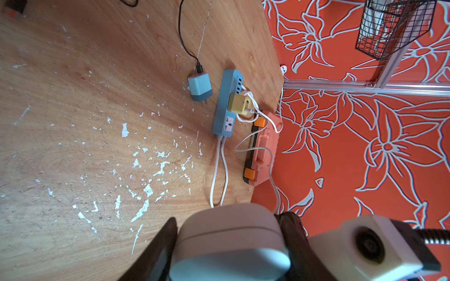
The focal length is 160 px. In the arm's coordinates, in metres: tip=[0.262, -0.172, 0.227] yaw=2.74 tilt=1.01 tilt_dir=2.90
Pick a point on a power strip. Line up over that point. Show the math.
Power strip: pixel (232, 78)
Going straight down, the gripper lands at: (90, 148)
Gap right in the picture ≈ 0.289 m
Gap up in the picture ≈ 0.076 m
Picture right, in the arm's axes = (cos(yaw), sin(yaw)) = (cos(2.74), sin(2.74)) = (-0.920, 0.391)
Picture up, in the arm's axes = (-sin(yaw), cos(yaw)) = (-0.391, -0.920)
Move = gap right × picture right + gap up × picture up = 0.289 × (-0.920, 0.391) + 0.076 × (-0.391, -0.920) = (-0.296, 0.043) m
Target = tip + move = (0.262, -0.172) + (-0.296, 0.043) = (-0.034, -0.129) m
Distance to move = √((-0.296)² + 0.043²) = 0.299 m
Lined up to begin with (within 0.02 m)? 0.299 ≥ 0.02, so no
